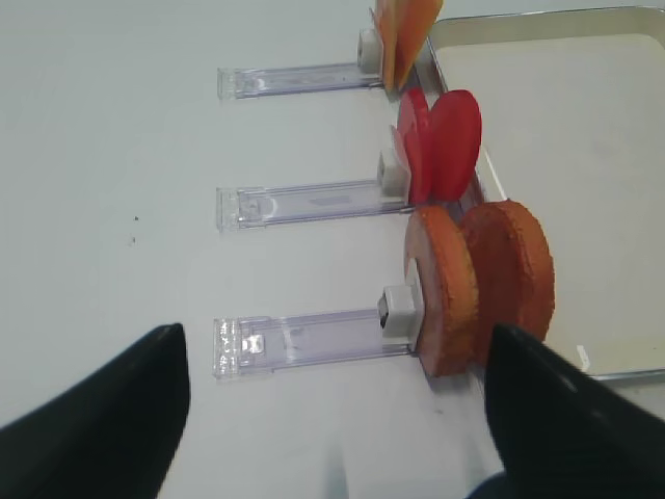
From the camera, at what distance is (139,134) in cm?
44.3

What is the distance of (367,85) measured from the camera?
479mm

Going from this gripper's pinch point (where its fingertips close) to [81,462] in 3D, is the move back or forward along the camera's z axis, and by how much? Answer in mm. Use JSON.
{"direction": "back", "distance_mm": 42}

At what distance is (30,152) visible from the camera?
432mm

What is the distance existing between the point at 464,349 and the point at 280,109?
0.943 ft

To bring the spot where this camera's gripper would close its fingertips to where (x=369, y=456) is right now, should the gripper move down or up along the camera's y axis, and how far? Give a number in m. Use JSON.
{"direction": "down", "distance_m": 0.104}

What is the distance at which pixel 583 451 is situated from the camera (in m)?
0.086

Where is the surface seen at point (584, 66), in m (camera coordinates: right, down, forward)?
(0.237, -0.152, 0.485)

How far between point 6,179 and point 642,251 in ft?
1.613

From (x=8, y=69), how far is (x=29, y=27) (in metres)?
0.070

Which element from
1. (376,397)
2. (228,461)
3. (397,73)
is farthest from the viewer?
(397,73)

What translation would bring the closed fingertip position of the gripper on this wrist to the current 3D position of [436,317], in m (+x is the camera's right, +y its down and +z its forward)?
(0.052, 0.019, 0.140)

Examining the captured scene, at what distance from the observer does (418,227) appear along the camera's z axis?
28.7 centimetres

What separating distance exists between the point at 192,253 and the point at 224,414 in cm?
12.0

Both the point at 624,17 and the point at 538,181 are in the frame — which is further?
the point at 624,17

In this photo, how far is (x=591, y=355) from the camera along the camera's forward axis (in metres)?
0.328

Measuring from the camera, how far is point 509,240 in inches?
10.57

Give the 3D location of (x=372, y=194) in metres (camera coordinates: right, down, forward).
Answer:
(0.031, -0.025, 0.403)

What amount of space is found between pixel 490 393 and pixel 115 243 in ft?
1.054

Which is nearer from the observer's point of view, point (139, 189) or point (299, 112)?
point (139, 189)

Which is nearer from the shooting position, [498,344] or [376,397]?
[498,344]

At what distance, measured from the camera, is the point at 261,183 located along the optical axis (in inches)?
16.19

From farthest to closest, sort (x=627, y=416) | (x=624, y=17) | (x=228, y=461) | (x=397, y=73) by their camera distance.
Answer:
(x=624, y=17) > (x=397, y=73) > (x=228, y=461) > (x=627, y=416)

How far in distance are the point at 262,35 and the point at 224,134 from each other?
14.3 centimetres

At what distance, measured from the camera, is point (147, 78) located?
48.6 cm

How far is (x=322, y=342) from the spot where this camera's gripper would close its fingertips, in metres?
0.216

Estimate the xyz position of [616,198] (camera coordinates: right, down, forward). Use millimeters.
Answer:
(219, -22, 397)
